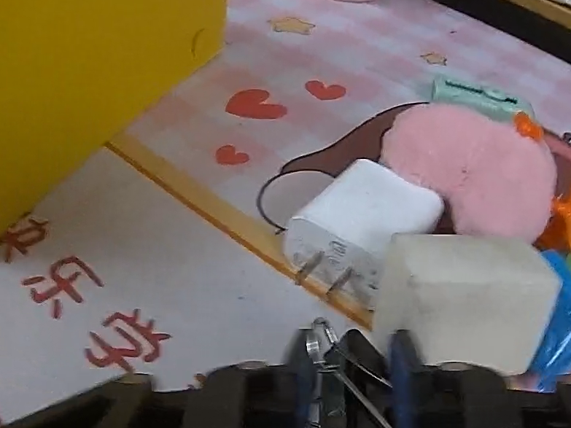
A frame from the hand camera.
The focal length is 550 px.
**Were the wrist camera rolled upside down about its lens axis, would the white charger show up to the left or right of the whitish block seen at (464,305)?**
right

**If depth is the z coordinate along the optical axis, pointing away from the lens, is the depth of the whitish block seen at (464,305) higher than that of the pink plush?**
no

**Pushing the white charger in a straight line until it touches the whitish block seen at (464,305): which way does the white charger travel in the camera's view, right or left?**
right

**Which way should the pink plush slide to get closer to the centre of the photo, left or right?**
left

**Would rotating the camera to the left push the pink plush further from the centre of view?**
yes

